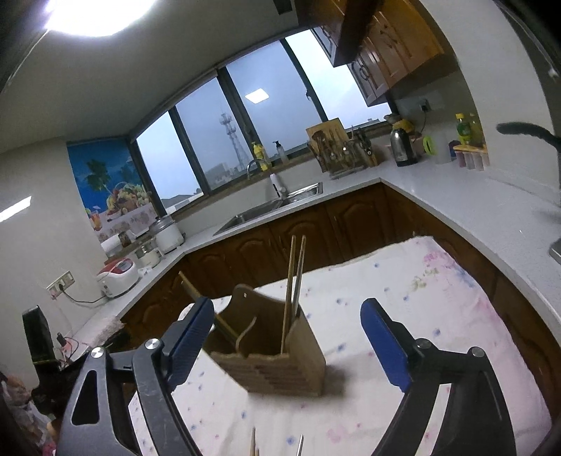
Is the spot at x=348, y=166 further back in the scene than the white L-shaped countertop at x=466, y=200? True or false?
True.
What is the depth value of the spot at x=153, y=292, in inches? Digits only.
45
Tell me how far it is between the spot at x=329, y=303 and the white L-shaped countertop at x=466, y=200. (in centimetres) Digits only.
50
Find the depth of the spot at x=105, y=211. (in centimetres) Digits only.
147
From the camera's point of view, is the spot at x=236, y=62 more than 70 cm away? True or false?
True.
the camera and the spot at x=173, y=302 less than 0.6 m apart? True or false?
False.
